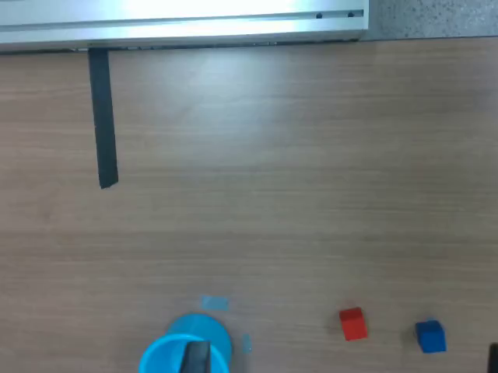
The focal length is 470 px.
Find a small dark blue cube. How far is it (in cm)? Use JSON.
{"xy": [431, 338], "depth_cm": 52.7}
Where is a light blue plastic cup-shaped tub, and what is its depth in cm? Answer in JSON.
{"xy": [163, 357], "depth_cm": 57.3}
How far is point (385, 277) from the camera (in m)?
0.548
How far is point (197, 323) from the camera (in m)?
0.551
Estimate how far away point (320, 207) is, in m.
0.543
